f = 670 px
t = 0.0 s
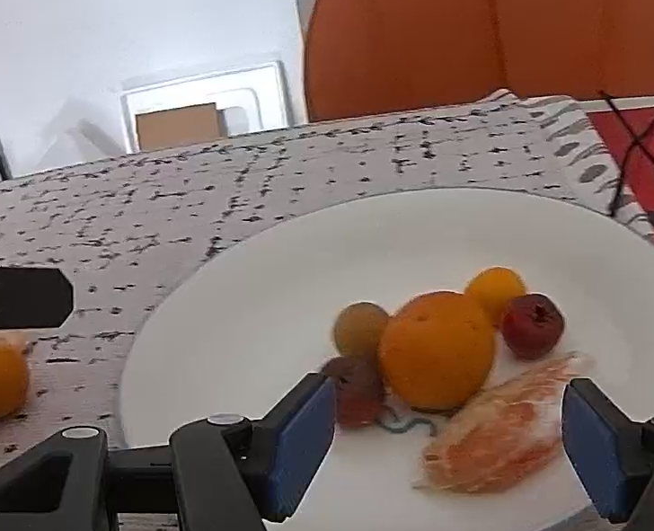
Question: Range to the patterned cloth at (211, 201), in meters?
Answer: 0.448

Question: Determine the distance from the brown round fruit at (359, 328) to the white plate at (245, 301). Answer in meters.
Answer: 0.059

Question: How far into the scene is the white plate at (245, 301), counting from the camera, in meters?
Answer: 0.290

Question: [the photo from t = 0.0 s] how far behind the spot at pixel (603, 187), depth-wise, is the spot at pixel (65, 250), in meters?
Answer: 0.077

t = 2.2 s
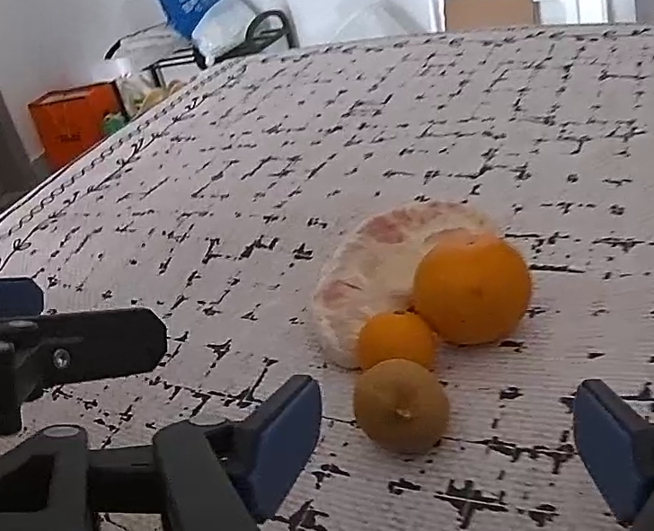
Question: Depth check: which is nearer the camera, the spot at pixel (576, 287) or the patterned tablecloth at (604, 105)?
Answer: spot at pixel (576, 287)

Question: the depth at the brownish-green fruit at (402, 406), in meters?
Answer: 0.182

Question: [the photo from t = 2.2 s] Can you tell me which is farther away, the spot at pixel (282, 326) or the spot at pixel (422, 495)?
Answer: spot at pixel (282, 326)

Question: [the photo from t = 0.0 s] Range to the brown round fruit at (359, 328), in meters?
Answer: 0.257

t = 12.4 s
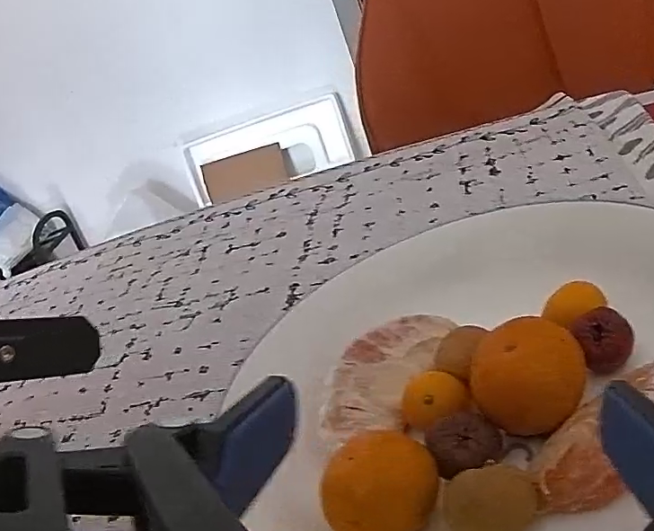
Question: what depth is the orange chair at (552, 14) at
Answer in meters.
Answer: 0.741

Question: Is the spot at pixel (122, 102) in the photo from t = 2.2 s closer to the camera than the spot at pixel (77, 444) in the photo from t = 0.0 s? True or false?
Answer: false

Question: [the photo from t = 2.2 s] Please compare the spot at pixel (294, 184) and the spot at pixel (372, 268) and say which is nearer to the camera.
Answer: spot at pixel (372, 268)

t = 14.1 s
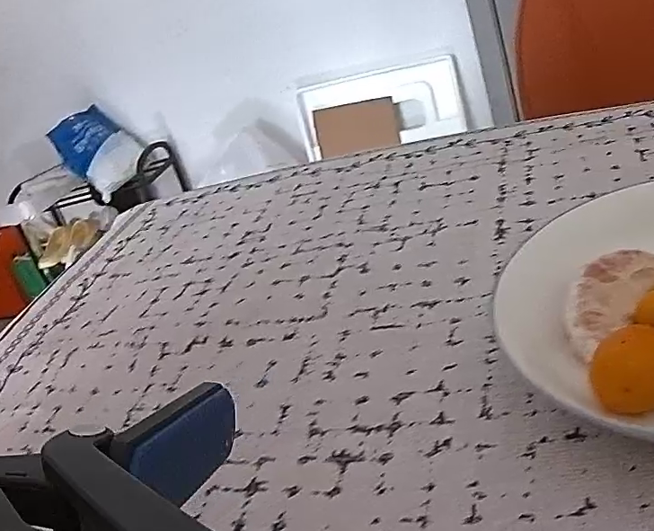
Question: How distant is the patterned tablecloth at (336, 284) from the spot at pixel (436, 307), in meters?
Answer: 0.082

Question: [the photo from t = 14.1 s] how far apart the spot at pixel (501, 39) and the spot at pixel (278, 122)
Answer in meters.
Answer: 0.713

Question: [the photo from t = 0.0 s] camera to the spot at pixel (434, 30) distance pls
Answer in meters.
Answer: 0.745

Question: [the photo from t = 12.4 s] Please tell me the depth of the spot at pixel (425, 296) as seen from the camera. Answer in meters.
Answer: 0.304

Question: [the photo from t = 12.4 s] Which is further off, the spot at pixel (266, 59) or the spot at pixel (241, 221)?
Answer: spot at pixel (266, 59)

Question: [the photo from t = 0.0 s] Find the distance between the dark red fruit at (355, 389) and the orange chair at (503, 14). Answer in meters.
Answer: 0.668

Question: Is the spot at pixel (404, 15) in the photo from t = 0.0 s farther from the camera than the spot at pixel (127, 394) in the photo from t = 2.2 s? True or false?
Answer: true

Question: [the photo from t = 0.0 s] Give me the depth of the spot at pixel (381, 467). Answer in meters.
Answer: 0.220

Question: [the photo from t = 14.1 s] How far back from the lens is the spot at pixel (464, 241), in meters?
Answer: 0.443

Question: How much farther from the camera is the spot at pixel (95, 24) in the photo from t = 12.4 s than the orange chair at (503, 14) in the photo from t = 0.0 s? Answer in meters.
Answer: 0.989

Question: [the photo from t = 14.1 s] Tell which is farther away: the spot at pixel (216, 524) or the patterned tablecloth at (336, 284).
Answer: patterned tablecloth at (336, 284)

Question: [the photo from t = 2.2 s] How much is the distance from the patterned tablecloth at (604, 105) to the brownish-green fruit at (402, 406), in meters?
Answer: 0.235

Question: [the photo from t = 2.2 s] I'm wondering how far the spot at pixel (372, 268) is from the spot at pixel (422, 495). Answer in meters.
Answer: 0.095

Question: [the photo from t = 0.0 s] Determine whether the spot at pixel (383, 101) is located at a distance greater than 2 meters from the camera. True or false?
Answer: false

